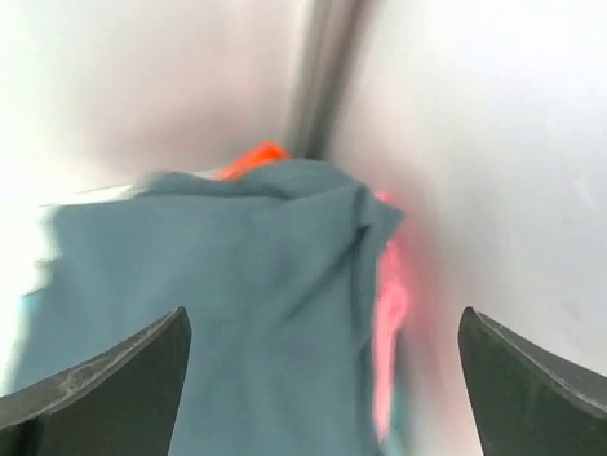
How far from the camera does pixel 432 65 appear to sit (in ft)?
0.79

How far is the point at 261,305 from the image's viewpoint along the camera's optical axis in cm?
27.7

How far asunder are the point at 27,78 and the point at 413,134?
0.23 m

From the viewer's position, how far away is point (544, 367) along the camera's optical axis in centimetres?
9.6

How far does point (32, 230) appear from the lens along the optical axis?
1.464 feet

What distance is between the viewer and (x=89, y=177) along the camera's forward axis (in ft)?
1.43

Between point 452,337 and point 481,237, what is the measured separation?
0.232 feet

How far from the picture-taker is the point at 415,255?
29.9cm

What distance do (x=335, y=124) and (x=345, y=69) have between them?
0.174 ft

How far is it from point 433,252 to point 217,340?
12.8cm

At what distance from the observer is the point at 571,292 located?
0.554 ft

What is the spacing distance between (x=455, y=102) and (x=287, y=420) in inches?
7.01

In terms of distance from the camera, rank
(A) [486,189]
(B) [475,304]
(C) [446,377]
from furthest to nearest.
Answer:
(C) [446,377]
(B) [475,304]
(A) [486,189]

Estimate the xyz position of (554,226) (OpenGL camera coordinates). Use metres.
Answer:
(0.088, 0.000, -0.173)

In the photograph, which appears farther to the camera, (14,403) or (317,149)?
(317,149)

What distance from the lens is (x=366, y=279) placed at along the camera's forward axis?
27.1cm

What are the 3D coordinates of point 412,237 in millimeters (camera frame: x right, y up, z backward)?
(65, -6, -299)

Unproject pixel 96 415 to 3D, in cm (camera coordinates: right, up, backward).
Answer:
(-3.8, -3.4, -9.1)

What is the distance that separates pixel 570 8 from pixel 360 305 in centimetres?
17.0

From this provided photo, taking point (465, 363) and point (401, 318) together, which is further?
point (401, 318)

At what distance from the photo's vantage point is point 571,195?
0.16 metres

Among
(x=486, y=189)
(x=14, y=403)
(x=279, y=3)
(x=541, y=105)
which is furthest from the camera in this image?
(x=279, y=3)

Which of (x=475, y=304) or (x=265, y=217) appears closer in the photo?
(x=475, y=304)
